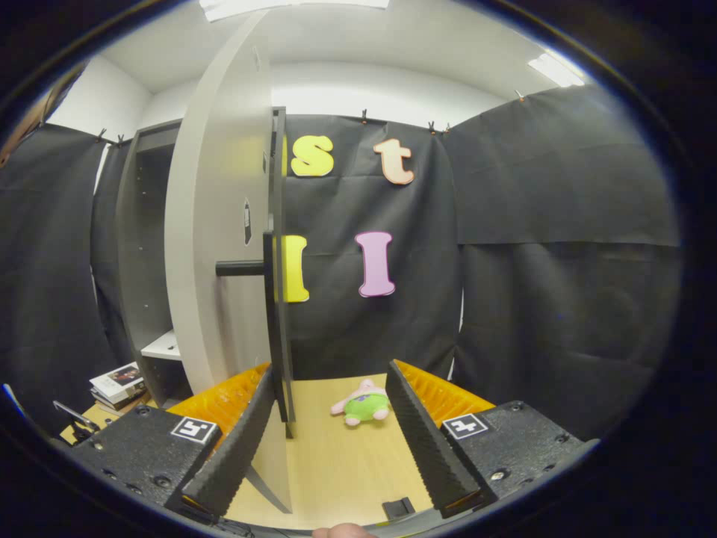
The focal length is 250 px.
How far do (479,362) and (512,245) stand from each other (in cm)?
49.7

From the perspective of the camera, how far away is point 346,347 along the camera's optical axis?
80.5 centimetres

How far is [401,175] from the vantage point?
0.844 metres

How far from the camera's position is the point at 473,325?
821 millimetres

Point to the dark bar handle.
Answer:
(269, 299)

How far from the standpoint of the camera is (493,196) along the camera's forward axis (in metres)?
0.729

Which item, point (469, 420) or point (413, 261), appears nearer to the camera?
point (469, 420)

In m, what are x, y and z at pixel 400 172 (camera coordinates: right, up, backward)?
(0.173, 0.419, -0.844)

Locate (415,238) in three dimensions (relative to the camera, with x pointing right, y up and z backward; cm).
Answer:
(21.0, 12.4, -85.0)

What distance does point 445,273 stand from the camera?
0.870 metres

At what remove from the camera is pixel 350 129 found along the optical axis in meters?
0.820

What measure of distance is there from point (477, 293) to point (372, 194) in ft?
1.845

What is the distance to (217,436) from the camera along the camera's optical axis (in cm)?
5.5

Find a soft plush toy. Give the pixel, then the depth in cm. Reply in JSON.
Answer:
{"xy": [363, 403], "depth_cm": 46.8}

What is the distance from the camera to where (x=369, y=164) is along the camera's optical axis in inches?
32.55

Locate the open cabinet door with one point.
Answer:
[217,255]

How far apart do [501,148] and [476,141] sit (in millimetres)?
124

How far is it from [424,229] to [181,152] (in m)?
0.845

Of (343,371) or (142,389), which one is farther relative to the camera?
(343,371)
